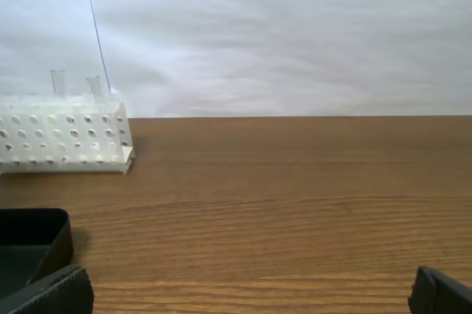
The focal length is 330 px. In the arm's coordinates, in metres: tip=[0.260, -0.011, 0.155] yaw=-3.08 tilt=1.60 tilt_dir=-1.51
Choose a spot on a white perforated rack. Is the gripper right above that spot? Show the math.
White perforated rack: pixel (52, 136)
Spot straight below the gripper: below the picture
Gap right in the picture ≈ -0.277 m
Gap up in the picture ≈ 0.305 m
Picture right, in the arm's axes = (cos(yaw), sin(yaw)) = (cos(-3.08), sin(-3.08)) = (-0.998, -0.062)
Picture up, in the arm's axes = (-sin(yaw), cos(yaw)) = (0.062, -0.998)
Move = gap right × picture right + gap up × picture up = -0.277 × (-0.998, -0.062) + 0.305 × (0.062, -0.998) = (0.295, -0.287) m
Goal = tip + move = (0.260, -0.011) + (0.295, -0.287) = (0.555, -0.298) m
Distance to move = √(0.295² + (-0.287)²) = 0.412 m
Lined up (within 0.02 m)? 0.412 ≥ 0.02, so no
